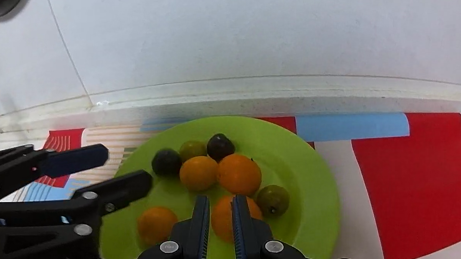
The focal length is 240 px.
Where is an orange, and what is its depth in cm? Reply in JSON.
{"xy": [239, 176], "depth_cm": 19.2}
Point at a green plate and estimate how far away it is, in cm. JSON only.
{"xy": [290, 164], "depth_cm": 22.1}
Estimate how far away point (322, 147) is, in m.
0.246
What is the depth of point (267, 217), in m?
0.187
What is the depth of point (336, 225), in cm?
16.3
